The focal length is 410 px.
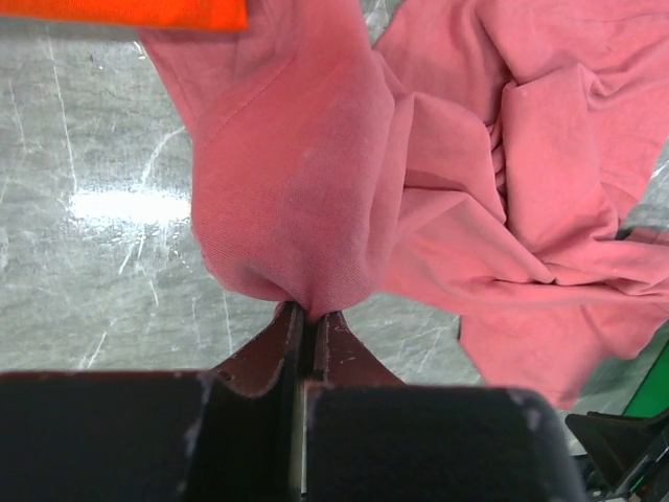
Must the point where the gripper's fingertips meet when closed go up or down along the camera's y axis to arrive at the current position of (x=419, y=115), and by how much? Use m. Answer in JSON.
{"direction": "up", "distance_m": 0.100}

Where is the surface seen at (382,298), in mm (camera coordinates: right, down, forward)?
(40, 37, 336)

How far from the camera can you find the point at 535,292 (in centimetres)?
32.8

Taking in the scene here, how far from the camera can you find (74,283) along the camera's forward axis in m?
0.27

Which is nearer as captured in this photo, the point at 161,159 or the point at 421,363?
the point at 161,159

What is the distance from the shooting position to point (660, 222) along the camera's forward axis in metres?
0.38

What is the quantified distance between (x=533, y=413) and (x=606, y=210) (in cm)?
34.4

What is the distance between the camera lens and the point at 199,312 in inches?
11.85

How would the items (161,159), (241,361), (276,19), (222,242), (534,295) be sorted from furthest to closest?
(534,295), (161,159), (276,19), (222,242), (241,361)

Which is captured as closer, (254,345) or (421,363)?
(254,345)

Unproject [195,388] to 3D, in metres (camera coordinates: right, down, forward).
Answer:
(-0.011, 0.011, 0.034)

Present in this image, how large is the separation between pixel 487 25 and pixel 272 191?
20.2 centimetres

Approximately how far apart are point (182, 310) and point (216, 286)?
3.1 cm

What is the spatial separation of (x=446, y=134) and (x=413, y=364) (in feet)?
0.71

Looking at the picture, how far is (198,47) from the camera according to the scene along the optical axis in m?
0.23

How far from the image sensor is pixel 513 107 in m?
0.26

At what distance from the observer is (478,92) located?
27.6 cm

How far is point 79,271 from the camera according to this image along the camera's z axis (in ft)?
0.88

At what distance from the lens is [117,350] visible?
0.30 meters

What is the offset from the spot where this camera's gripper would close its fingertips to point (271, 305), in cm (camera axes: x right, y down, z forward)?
(-4.1, 2.2, 16.4)

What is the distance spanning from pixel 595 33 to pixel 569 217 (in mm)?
129

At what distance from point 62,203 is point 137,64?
0.315ft

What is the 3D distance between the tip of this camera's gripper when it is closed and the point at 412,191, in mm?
137

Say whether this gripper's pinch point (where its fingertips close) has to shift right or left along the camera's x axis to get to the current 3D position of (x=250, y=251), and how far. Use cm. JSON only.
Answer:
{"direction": "left", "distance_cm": 2.1}

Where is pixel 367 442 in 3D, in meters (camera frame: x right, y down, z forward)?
(0.003, 0.014, 0.030)

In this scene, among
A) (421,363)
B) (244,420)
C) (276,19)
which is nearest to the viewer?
(244,420)
